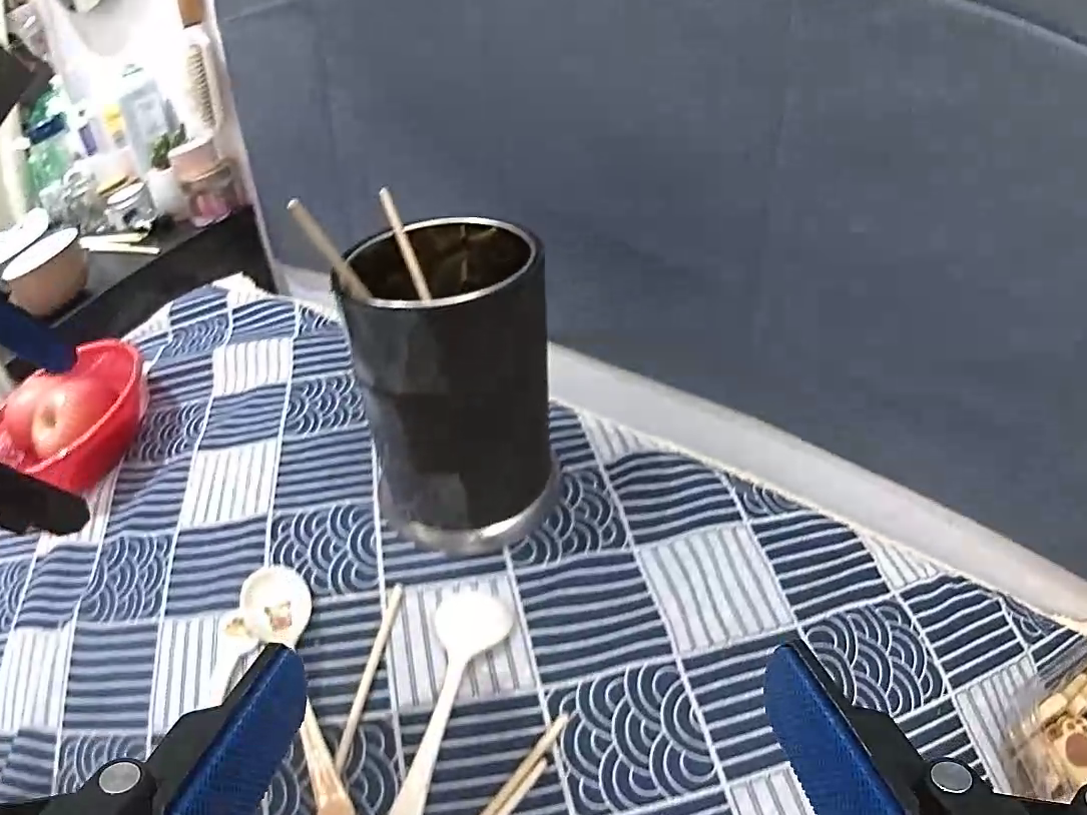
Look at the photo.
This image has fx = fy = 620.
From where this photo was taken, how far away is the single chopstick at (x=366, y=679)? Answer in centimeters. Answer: Close to 29.9 centimeters.
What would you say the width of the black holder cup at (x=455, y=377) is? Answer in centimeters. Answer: Probably around 9.4 centimeters.
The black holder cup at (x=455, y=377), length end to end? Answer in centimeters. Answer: Maybe 19.0 centimeters.
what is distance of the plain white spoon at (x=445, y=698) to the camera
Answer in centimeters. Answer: I'd say 29.0 centimeters.
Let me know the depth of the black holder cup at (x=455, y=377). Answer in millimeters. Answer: Looks like 278 millimeters.
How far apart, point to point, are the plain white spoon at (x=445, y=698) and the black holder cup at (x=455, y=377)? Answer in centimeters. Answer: roughly 15.5 centimeters
